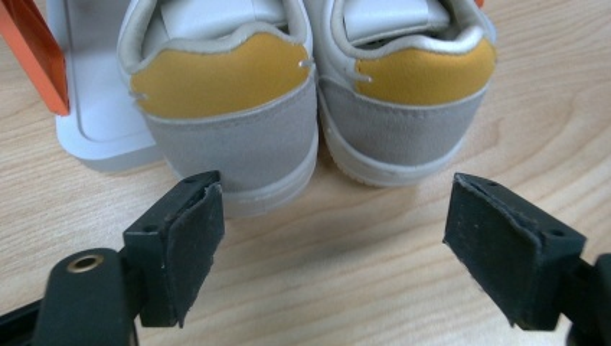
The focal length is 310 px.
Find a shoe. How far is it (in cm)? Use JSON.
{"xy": [216, 65], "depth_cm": 7.4}
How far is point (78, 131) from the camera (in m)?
0.15
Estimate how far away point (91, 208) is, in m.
0.14
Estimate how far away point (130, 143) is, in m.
0.15
